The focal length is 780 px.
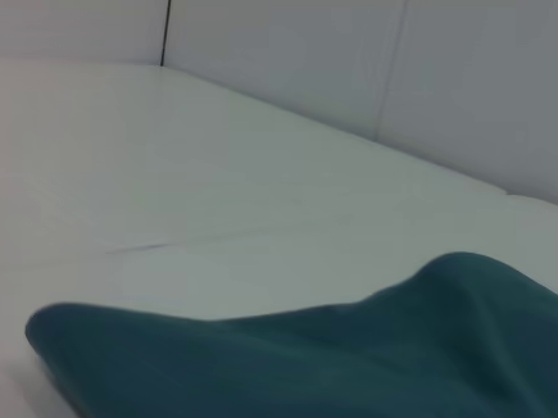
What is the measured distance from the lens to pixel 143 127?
2.506 feet

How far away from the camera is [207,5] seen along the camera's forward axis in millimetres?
1105

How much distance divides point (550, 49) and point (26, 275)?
0.595 metres

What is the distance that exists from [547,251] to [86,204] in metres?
0.353

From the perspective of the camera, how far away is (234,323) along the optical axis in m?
0.376

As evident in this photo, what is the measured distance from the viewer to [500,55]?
82.7 centimetres

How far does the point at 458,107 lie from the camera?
0.863 meters

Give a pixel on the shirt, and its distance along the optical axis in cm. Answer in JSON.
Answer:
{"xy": [398, 413], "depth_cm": 31.4}

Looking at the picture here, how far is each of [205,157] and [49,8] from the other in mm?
443

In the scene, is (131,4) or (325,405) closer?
(325,405)

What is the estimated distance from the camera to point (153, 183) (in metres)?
0.586

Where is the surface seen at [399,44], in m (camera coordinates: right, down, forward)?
(0.137, -0.188, 0.906)

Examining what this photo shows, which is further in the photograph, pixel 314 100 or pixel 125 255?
pixel 314 100

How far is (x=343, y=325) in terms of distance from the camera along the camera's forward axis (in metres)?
0.395

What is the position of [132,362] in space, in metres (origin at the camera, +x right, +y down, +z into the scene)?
(-0.061, 0.064, 0.321)

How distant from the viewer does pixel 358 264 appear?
1.644 ft

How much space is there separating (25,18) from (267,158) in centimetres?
44.4

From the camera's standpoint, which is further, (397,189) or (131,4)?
(131,4)
